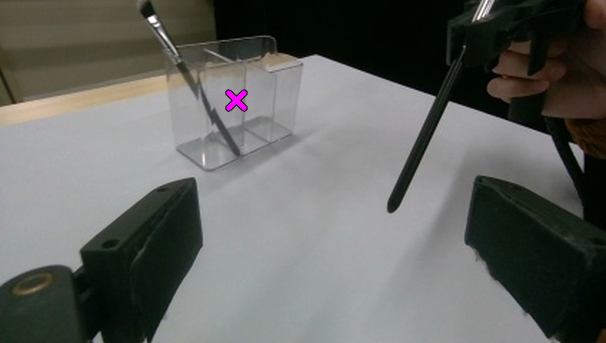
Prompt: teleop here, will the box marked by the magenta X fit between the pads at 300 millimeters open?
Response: yep

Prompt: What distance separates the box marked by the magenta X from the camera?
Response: approx. 279 millimeters

